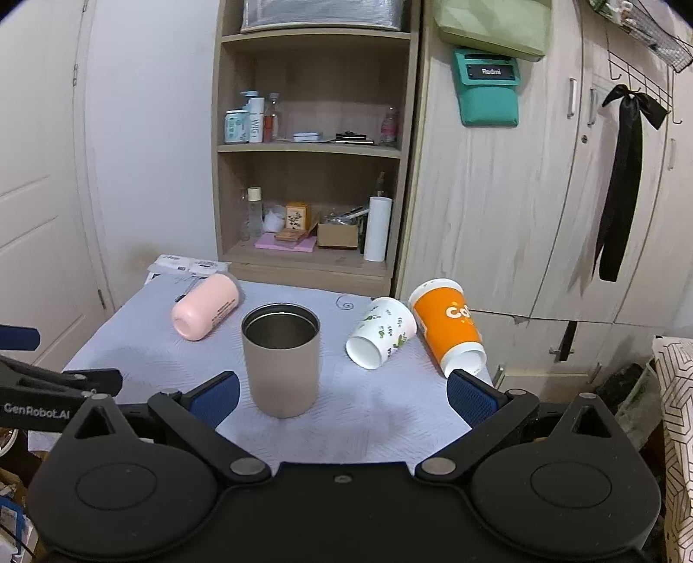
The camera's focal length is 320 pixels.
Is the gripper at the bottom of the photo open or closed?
The gripper is open, with its jaws spread apart.
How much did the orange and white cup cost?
I can't tell the cup's price from the photo.
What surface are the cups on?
They are on a table covered with a pale cloth.
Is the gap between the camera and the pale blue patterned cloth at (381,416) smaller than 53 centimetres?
yes
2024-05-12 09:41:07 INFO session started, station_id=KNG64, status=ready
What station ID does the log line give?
KNG64
